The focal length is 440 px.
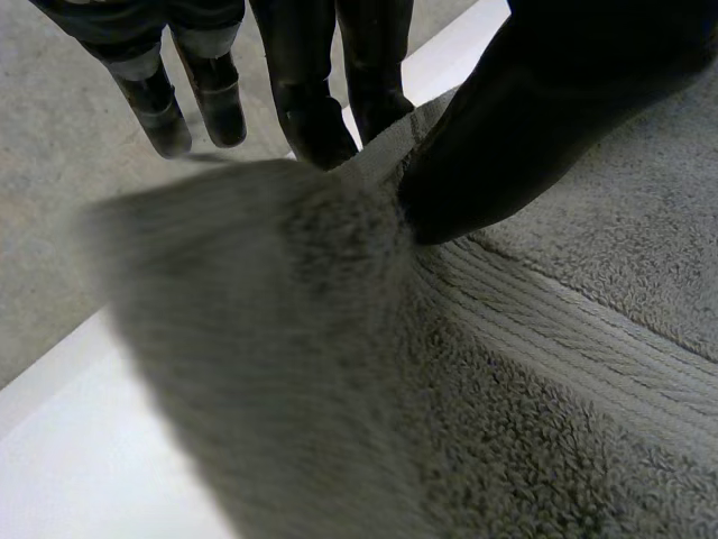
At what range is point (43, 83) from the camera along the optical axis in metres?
0.496

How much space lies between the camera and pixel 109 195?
1.834 ft

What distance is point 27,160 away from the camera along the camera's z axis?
0.502 m

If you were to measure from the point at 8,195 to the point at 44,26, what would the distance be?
0.193m

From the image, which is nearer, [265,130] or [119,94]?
[119,94]

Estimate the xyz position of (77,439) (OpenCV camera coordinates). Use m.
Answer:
(-0.225, 0.133, 0.348)

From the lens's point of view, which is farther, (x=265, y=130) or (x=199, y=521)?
(x=265, y=130)

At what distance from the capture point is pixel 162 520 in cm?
24.0

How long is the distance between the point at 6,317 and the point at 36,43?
1.042 feet

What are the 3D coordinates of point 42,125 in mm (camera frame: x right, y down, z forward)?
(-367, -171, 503)

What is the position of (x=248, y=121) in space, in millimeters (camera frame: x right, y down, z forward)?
(-163, -221, 640)

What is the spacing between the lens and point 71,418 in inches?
14.93

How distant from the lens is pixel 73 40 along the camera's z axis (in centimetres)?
50.3

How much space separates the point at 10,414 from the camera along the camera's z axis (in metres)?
0.457

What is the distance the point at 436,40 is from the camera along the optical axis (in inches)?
30.14

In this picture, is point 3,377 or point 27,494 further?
point 3,377

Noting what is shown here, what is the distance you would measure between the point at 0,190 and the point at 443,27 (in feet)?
2.416

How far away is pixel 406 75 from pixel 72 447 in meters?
0.635

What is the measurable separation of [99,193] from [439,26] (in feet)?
2.104

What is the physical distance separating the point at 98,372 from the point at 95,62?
365 mm

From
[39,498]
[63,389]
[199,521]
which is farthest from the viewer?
[63,389]

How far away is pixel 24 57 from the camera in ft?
1.580

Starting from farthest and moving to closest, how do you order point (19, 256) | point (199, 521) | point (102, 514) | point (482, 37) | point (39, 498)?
point (482, 37), point (19, 256), point (39, 498), point (102, 514), point (199, 521)
